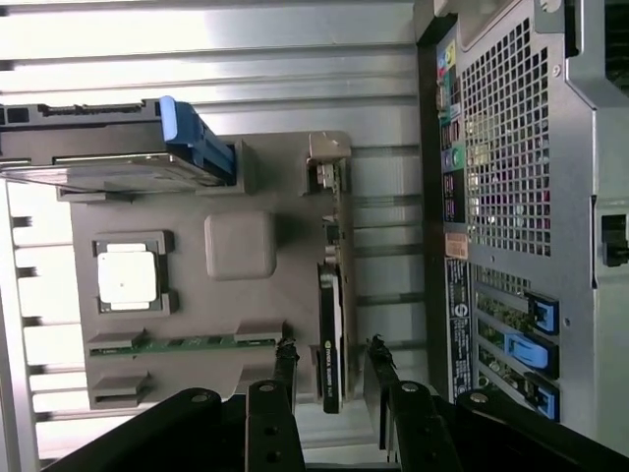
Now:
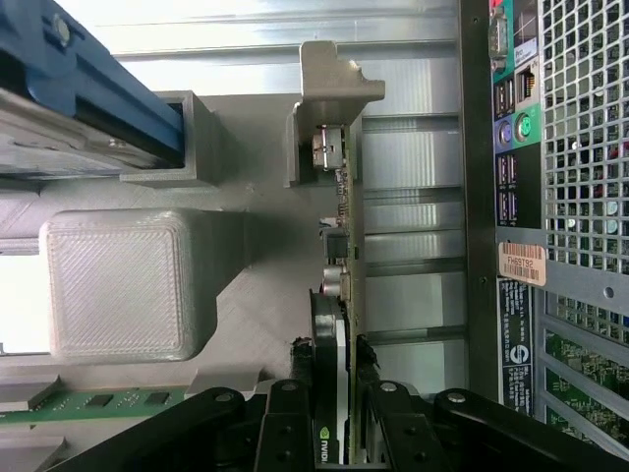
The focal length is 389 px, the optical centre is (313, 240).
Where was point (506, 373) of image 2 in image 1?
[452, 323]
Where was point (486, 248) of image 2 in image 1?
[437, 237]
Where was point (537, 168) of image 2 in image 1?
[462, 184]
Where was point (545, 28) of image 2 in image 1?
[465, 97]
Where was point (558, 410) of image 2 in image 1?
[488, 349]
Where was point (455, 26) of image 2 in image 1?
[416, 85]
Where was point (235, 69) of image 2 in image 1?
[264, 114]
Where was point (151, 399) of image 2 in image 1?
[211, 341]
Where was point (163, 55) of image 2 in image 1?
[214, 105]
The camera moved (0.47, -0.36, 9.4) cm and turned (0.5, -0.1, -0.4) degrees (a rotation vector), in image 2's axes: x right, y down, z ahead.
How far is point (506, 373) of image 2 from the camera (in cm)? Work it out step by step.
Same point in image 1: (452, 323)
Lens distortion: small
Corrected for the turn = (452, 323) rotated by (-0.5, 0.1, 0.4) degrees = (452, 328)
Disparity in x = 452 - 506 = -54 px
Pixels from centre = 452 - 313 = 139 px
Depth = (focal length * move right - pixels from centre * move ahead) / disparity = (389 * 0.47 - 139 * 9.4) / (-54) = (182.83 - 1306.6) / (-54) = -1123.77 / (-54) = 20.8 cm
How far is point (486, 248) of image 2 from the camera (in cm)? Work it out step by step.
Same point in image 1: (437, 237)
Lens distortion: small
Corrected for the turn = (437, 237) rotated by (-0.5, 0.1, 0.4) degrees = (438, 241)
Disparity in x = 438 - 486 = -48 px
Pixels from centre = 438 - 313 = 125 px
Depth = (focal length * move right - pixels from centre * move ahead) / disparity = (389 * 0.47 - 125 * 9.4) / (-48) = (182.83 - 1175) / (-48) = -992.17 / (-48) = 20.7 cm
